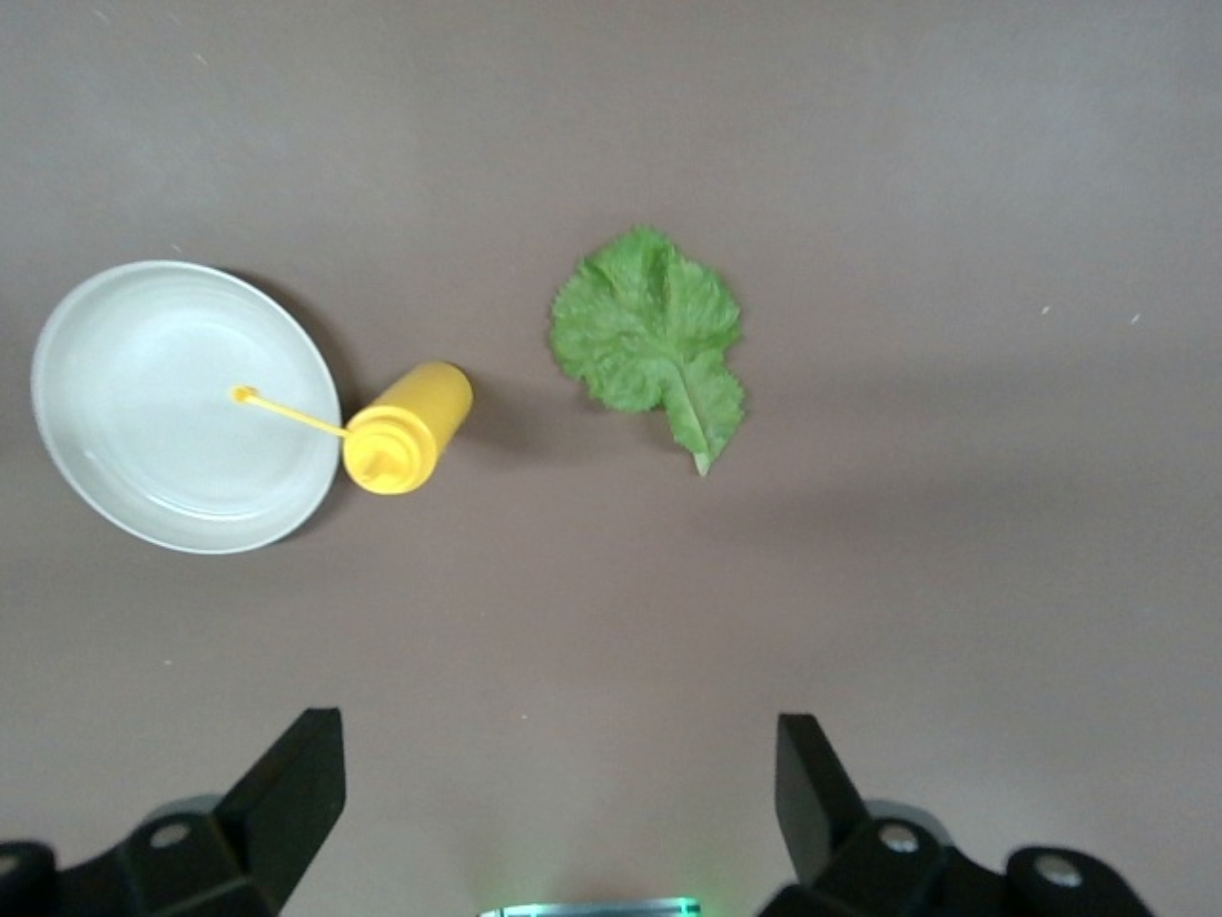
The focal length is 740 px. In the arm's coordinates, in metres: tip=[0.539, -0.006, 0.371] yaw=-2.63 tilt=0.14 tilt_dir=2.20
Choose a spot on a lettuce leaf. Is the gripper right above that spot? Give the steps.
Lettuce leaf: pixel (642, 316)
Spot straight below the gripper: (585, 416)
Offset right in the image ≈ 0.039 m
Offset up in the image ≈ 0.070 m
Image right, in the arm's axes = (cos(yaw), sin(yaw)) = (cos(-2.63), sin(-2.63)) = (-0.872, -0.490)
Image up, in the arm's axes = (-sin(yaw), cos(yaw)) = (0.490, -0.872)
Move = offset right · image right + offset up · image up = 0.039 · (-0.872, -0.490) + 0.070 · (0.490, -0.872) = (0.000, -0.080) m
Target = tip + move = (0.539, -0.006) + (0.000, -0.080) = (0.539, -0.086) m
Distance to move = √(0.000² + (-0.080)²) = 0.080 m
Lined up (within 0.02 m)? 0.080 ≥ 0.02, so no
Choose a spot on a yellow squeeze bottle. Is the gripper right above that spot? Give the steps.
Yellow squeeze bottle: pixel (396, 440)
Spot straight below the gripper: (585, 416)
Offset right in the image ≈ -0.091 m
Offset up in the image ≈ 0.019 m, after correcting for the viewing angle (in raw pixels, the point is below the landing spot)
Image right, in the arm's axes = (cos(yaw), sin(yaw)) = (cos(-2.63), sin(-2.63)) = (-0.872, -0.490)
Image up, in the arm's axes = (-sin(yaw), cos(yaw)) = (0.490, -0.872)
Move = offset right · image right + offset up · image up = -0.091 · (-0.872, -0.490) + 0.019 · (0.490, -0.872) = (0.089, 0.028) m
Target = tip + move = (0.539, -0.006) + (0.089, 0.028) = (0.628, 0.022) m
Distance to move = √(0.089² + 0.028²) = 0.093 m
Lined up (within 0.02 m)? 0.093 ≥ 0.02, so no
